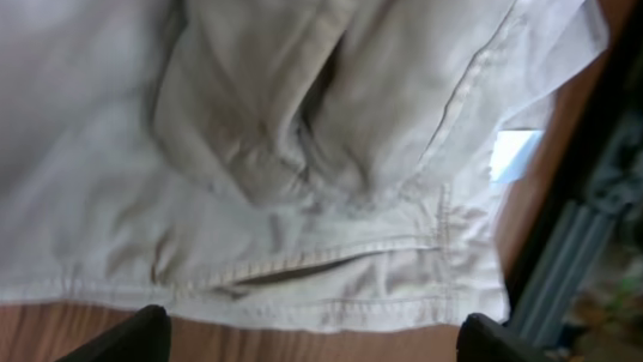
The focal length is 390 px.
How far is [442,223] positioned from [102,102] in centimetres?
20.1

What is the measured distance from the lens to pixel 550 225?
290 mm

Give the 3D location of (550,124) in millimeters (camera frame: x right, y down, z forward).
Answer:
(158, -39, 270)

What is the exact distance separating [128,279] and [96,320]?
0.083ft

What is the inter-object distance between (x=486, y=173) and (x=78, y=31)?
9.33 inches

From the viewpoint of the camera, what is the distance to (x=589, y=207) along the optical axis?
285mm

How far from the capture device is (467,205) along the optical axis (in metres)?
0.258

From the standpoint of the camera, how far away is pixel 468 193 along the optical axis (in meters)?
0.257

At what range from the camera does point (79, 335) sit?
0.184 m

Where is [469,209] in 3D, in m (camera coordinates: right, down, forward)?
(0.099, 0.019, 0.259)

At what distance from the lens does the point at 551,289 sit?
0.971ft

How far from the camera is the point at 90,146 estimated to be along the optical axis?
16.6 cm

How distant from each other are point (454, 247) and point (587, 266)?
137 mm

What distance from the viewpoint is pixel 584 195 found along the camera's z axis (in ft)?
0.909

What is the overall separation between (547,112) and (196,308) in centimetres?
25.6

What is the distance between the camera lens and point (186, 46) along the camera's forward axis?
16.2cm

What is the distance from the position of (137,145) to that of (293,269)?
0.346 ft

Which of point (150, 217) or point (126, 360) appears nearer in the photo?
point (126, 360)

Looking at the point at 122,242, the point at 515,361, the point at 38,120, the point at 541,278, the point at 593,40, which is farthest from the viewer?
the point at 541,278

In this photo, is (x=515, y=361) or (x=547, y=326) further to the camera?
(x=547, y=326)

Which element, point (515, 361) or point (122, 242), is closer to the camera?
point (515, 361)

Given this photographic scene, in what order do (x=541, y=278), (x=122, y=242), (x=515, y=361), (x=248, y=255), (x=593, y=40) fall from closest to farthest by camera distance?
(x=515, y=361), (x=122, y=242), (x=248, y=255), (x=593, y=40), (x=541, y=278)

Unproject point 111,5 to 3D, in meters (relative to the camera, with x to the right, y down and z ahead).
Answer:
(-0.085, -0.071, 0.157)
